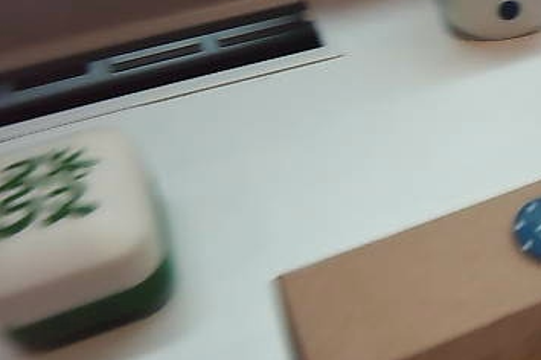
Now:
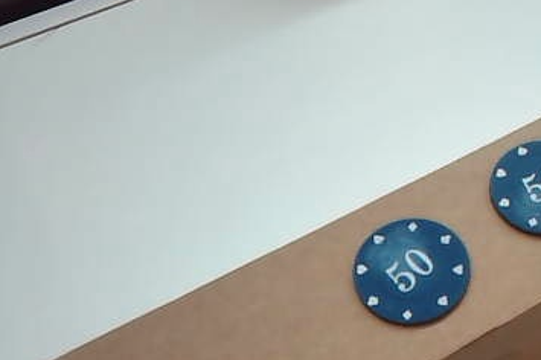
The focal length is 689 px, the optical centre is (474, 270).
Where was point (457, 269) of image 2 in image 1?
out of view
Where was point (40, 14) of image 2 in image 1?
[259, 63]
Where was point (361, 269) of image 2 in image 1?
[519, 226]
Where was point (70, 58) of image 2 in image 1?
[282, 95]
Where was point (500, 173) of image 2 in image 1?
out of view
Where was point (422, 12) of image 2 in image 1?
out of view
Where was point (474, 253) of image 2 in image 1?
out of view
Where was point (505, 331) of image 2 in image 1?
out of view
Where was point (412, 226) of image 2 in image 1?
out of view
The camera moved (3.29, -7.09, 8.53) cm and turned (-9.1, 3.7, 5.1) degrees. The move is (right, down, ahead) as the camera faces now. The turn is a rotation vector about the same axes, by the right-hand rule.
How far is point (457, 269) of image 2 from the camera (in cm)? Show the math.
Match in image 1: out of view, so can't triangulate
Estimated depth ≈ 22.6 cm
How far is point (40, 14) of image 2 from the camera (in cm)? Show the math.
Match in image 1: (259, 63)
Lens distortion: small
Without the rotation = (259, 63) rotated by (9.1, -3.7, -5.1) degrees = (169, -46)
Parallax in x = 169 - 40 = 129 px
Pixels from centre = 169 - 474 = -305 px
Depth = (focal length × move right - pixels from centre × move ahead) / parallax = (689 × 3.29 - (-305) × 8.53) / 129 = (2266.81 - (-2601.65)) / 129 = 4868.46 / 129 = 37.7 cm
